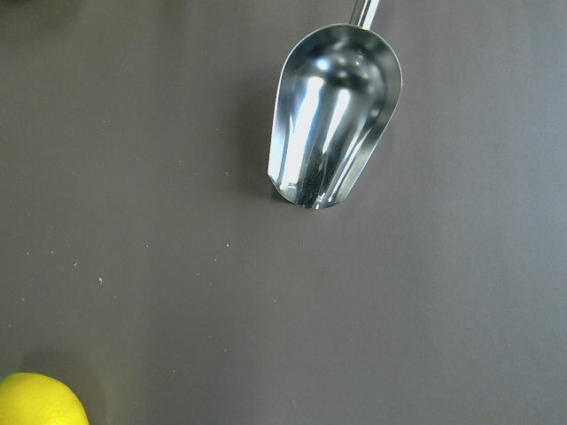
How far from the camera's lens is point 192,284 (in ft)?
1.14

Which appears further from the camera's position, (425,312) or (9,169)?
(9,169)

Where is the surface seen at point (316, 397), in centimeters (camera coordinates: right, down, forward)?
(2.6, 14.9, 32.8)

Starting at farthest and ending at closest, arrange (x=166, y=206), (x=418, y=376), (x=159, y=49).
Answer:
(x=159, y=49) > (x=166, y=206) > (x=418, y=376)

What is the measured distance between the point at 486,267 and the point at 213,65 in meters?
0.30

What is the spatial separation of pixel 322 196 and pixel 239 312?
0.389 ft

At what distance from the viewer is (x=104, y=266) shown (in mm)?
354

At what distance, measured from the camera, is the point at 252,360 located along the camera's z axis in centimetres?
33.5

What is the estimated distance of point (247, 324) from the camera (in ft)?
1.11

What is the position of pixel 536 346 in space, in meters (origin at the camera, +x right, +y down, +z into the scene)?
(0.201, 0.108, 0.325)

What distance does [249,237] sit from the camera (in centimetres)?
35.2

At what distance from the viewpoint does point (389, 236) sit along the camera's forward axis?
346mm

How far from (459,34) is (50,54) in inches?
15.10

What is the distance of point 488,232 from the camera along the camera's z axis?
342 mm

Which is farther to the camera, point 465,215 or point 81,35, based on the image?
point 81,35

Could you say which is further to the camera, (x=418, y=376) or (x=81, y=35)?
(x=81, y=35)

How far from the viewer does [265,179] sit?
36.0 cm

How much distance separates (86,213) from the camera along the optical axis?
1.189 ft

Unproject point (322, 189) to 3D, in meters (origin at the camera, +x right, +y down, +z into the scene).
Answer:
(0.031, -0.019, 0.341)

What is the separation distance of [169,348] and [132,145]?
18.1 cm

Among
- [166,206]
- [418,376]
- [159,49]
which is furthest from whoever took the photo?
[159,49]

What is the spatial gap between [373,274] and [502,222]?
0.384 ft

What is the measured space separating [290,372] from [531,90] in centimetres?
32.0
